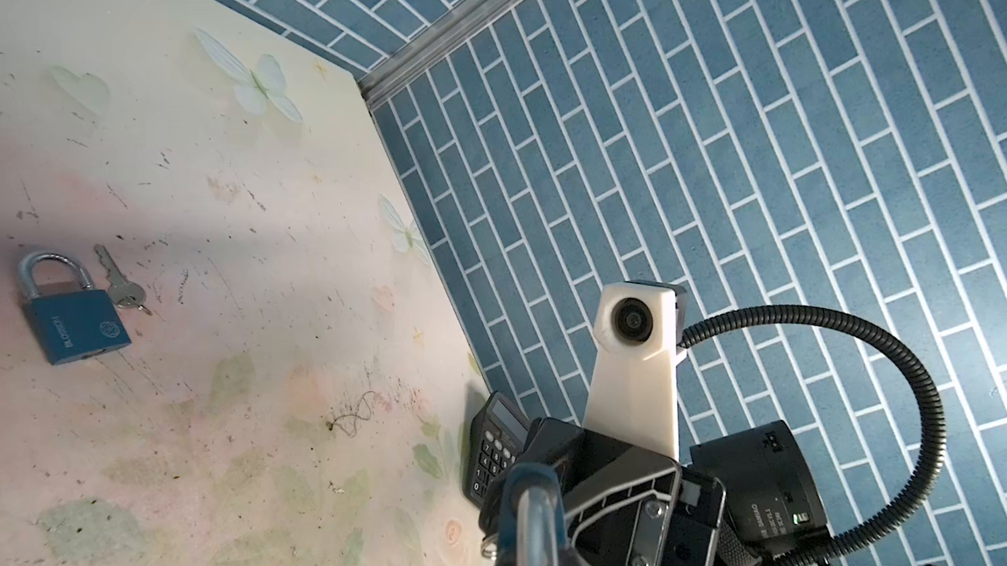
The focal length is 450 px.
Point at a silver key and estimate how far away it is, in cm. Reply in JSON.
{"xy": [127, 293], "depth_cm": 29.8}
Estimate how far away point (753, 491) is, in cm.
23.6
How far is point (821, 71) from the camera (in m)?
0.58
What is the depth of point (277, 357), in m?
0.38
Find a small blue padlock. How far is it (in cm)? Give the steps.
Location: (78, 327)
Opposite edges: (43, 251), (91, 355)
Size in pixels = √((91 - 43)² + (355 - 251)²) = 115 px
True size ≈ 6.7 cm
Depth = focal length · true size / size in pixels = 450 · 6.7 / 115 = 26.2 cm
